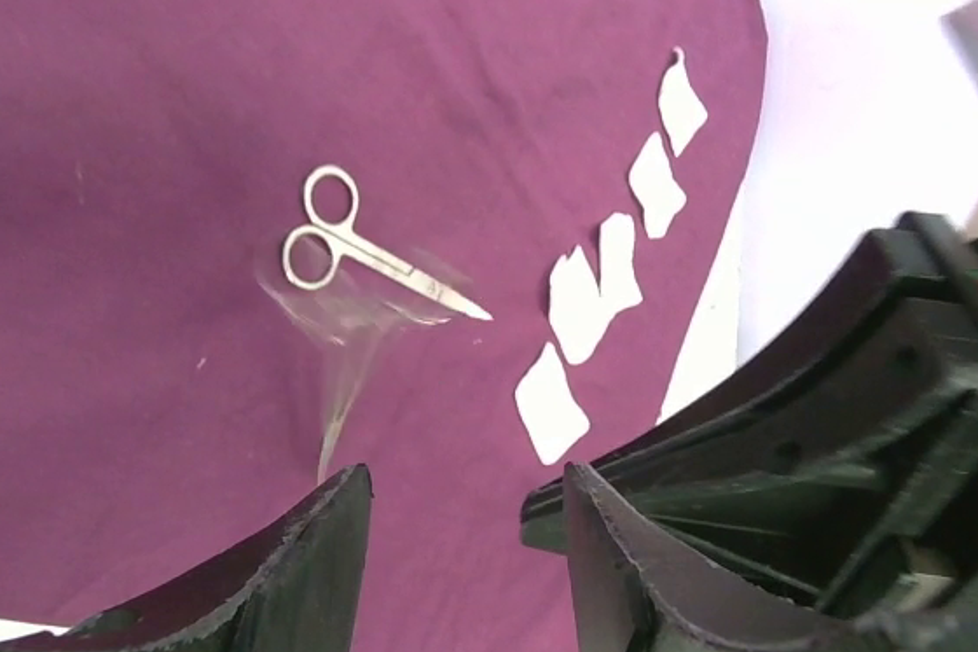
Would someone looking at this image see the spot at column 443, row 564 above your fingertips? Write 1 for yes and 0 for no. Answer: 0
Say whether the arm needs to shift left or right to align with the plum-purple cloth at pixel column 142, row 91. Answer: Left
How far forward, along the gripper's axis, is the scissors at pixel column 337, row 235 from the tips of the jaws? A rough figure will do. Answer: 16 cm
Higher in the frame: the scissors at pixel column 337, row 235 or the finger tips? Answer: The scissors at pixel column 337, row 235
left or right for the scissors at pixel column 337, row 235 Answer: Left
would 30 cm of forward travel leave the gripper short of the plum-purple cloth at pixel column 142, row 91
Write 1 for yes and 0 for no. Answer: 0
